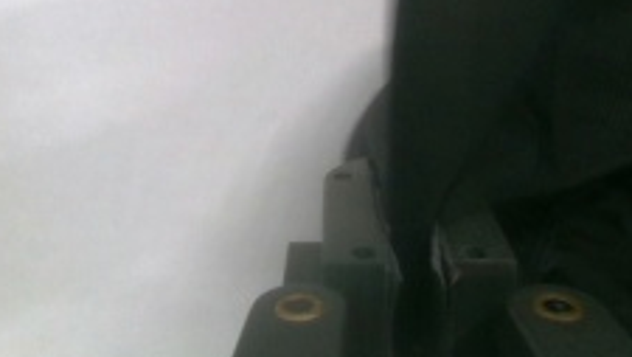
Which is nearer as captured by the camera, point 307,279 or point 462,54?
point 307,279

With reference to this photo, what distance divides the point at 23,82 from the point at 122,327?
0.217 feet

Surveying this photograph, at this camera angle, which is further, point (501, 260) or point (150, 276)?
point (150, 276)

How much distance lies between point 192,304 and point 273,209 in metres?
0.035

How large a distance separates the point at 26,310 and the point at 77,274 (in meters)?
0.013

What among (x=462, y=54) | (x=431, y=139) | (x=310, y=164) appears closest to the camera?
(x=431, y=139)

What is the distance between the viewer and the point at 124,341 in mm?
140

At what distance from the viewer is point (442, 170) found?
0.116 metres

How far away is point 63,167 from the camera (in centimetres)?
15.0

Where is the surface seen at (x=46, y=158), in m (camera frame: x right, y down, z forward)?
(-0.065, -0.005, 0.149)

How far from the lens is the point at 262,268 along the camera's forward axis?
162 mm

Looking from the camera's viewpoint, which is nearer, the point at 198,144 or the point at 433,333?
the point at 433,333

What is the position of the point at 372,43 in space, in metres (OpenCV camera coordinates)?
(0.020, -0.047, 0.213)

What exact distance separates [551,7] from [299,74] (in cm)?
7.8

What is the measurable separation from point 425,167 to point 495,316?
0.043 m

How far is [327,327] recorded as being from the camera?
69 mm

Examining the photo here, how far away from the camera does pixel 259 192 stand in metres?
0.170

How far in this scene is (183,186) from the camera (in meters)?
0.161

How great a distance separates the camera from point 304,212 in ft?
0.571

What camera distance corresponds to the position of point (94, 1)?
0.565 feet

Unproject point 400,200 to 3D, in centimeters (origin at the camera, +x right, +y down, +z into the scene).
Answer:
(1.5, 0.4, 10.8)

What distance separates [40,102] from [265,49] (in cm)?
6.8

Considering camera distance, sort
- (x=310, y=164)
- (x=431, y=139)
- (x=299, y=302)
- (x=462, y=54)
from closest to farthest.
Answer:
(x=299, y=302), (x=431, y=139), (x=462, y=54), (x=310, y=164)
